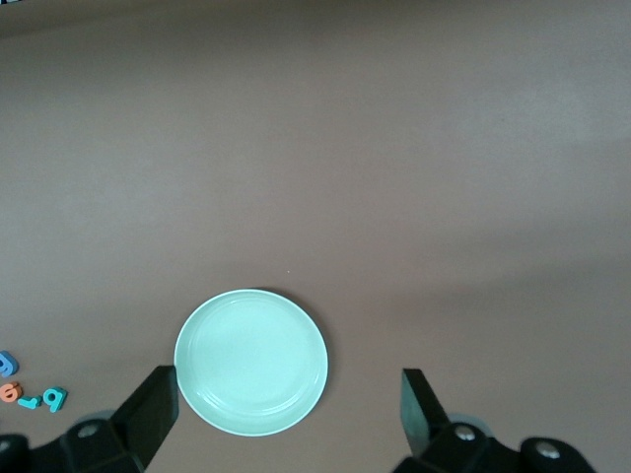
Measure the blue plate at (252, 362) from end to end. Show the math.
Physical size ~ 19.9 cm
Endpoints: (175, 363), (326, 363)
Size in pixels = 326 - 175 = 151 px
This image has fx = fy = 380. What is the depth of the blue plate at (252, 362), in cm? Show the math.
Distance from the camera = focal length * physical size / size in pixels = 380 * 19.9 / 151 = 50.1 cm
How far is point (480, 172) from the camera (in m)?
0.478
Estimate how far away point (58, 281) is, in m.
0.514
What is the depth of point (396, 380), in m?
0.511
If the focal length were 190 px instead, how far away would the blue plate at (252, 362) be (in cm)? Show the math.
Distance from the camera = focal length * physical size / size in pixels = 190 * 19.9 / 151 = 25.0 cm
